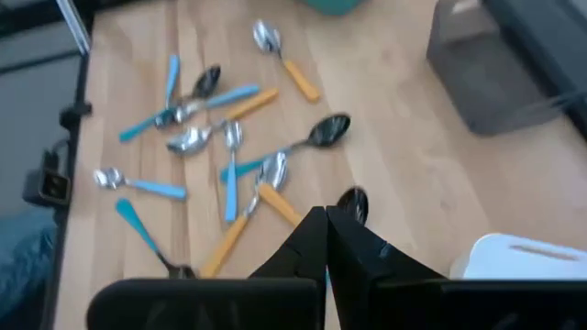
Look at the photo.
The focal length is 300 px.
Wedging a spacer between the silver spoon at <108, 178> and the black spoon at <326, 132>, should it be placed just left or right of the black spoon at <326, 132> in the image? Left.
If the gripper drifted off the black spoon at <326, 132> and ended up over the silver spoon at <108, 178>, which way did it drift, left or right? Left.
